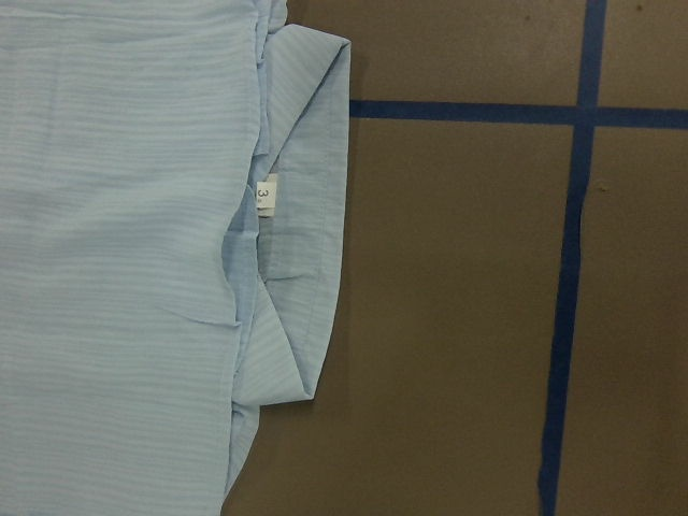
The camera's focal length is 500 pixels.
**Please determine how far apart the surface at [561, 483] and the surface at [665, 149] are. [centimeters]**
~17.5 cm

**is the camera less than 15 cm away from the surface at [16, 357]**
No

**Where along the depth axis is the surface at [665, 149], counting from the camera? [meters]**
I'd say 0.247 m.

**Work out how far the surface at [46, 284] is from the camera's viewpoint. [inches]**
Estimated at 12.5 in.

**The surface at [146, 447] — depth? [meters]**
Depth: 0.298 m.

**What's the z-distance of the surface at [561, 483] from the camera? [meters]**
Roughly 0.251 m from the viewpoint.

